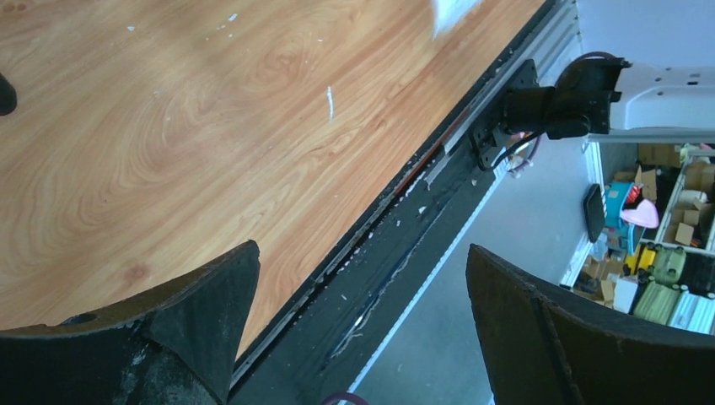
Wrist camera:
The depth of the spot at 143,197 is 249 millimetres.
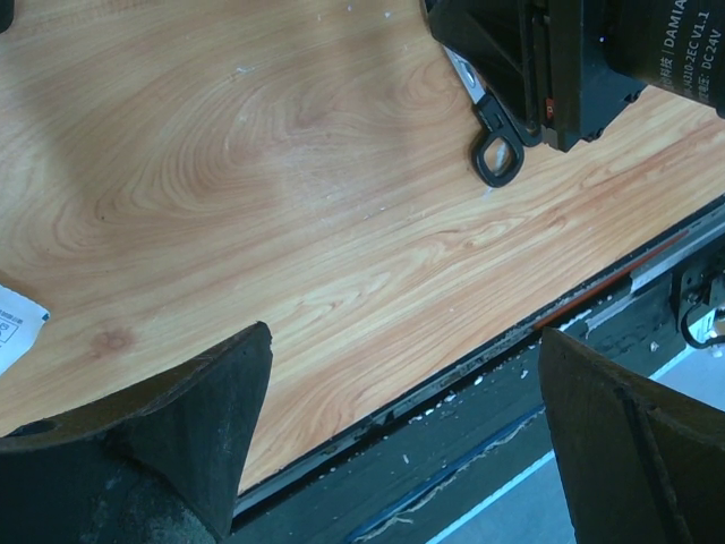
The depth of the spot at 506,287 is 310 millimetres.
